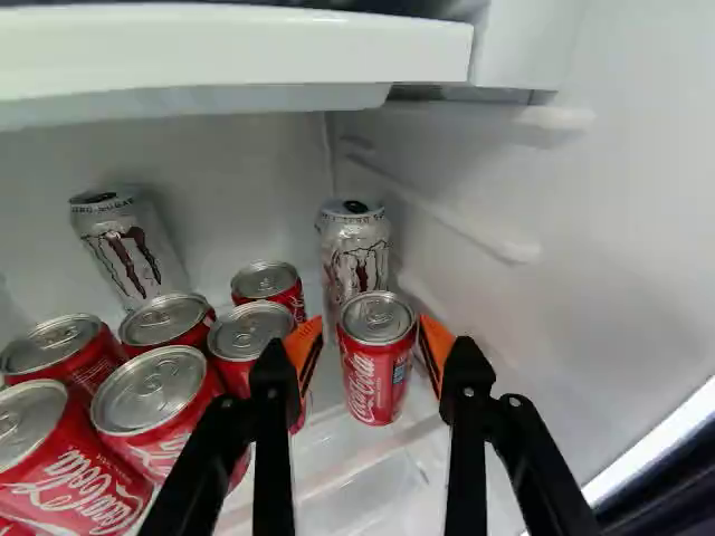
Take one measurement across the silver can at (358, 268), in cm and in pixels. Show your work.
True size ≈ 5.7 cm
Endpoints: (322, 271), (388, 266)
Size in pixels = sqrt((388 - 322)^2 + (271 - 266)^2) = 66 px
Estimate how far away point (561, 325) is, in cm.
13.0
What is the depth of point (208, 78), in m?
0.066
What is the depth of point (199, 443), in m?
0.100
